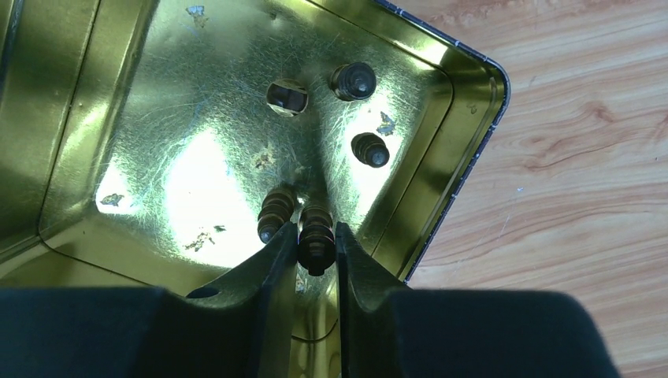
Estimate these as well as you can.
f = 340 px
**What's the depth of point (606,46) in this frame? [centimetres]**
17.2 cm, roughly.

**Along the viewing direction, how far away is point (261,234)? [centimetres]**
That's 14.3 cm.

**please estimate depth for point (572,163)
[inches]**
Approximately 7.4 in.

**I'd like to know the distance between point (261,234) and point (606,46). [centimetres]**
I get 19.6 cm.

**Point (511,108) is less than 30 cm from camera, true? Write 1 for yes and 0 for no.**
1

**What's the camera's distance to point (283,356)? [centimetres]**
It's about 8.7 cm away.

